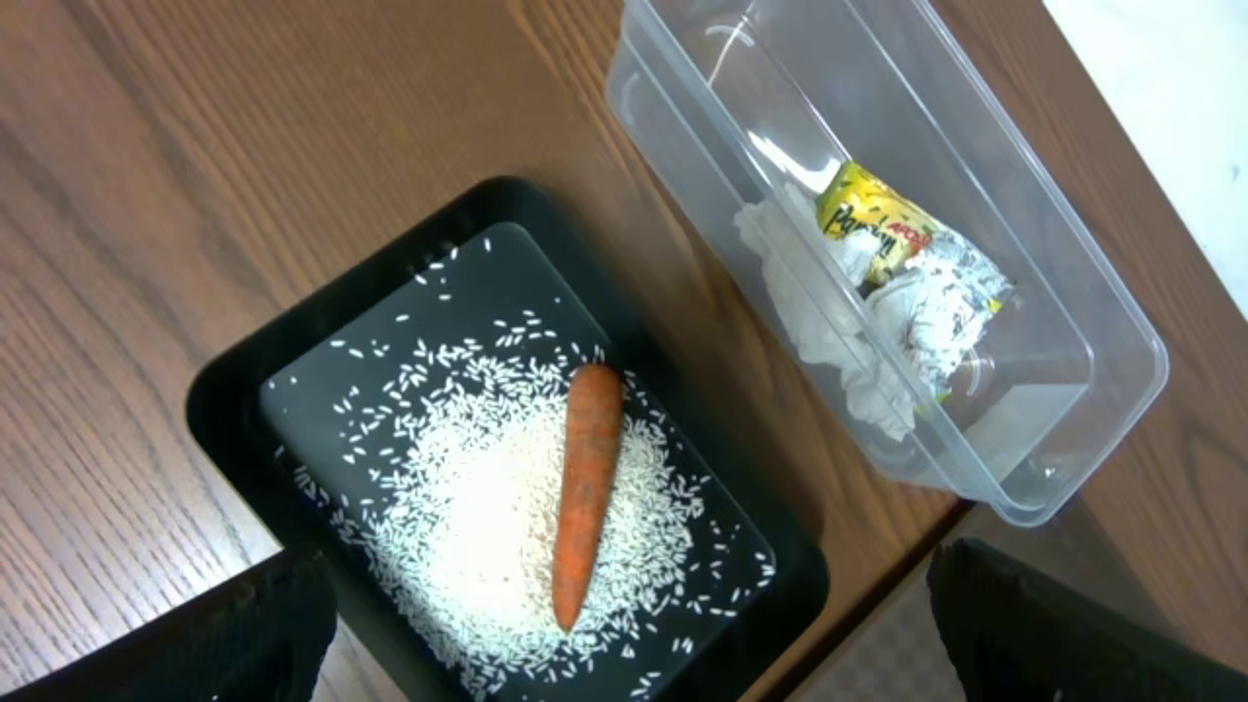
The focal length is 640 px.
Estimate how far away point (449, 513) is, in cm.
31.4
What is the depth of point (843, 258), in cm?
35.3
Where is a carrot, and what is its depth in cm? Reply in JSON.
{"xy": [595, 396], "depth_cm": 31.3}
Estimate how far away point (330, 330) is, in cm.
30.9
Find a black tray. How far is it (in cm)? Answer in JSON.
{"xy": [240, 400], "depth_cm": 29.7}
